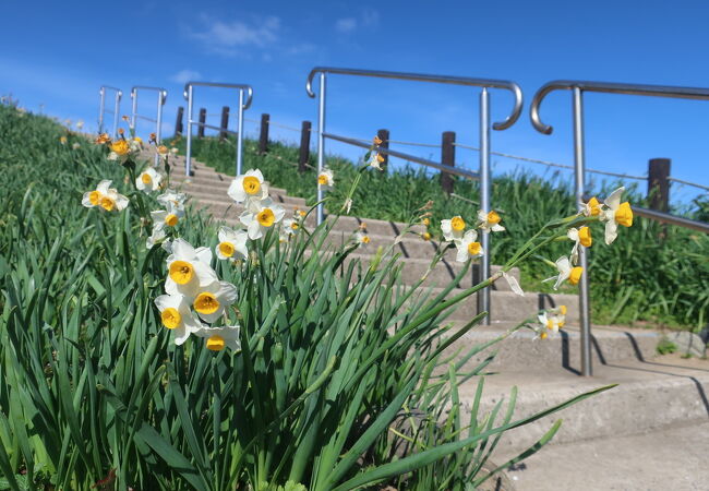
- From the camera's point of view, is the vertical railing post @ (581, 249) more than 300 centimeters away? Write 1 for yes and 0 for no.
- 0
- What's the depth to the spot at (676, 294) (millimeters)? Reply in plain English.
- In camera coordinates, the spot at (676, 294) has a depth of 3098 millimeters.
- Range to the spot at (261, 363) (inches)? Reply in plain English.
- From where the picture was taken, the spot at (261, 363) is about 55.7 inches away.
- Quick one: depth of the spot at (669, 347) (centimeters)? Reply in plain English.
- The estimated depth of the spot at (669, 347) from the camera is 282.0 centimeters.
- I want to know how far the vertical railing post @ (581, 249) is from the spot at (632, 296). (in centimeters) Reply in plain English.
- From the vertical railing post @ (581, 249) to the spot at (632, 296) it is 102.4 centimeters.
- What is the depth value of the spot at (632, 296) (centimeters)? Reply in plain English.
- From the viewpoint of this photo, the spot at (632, 296) is 320.0 centimeters away.
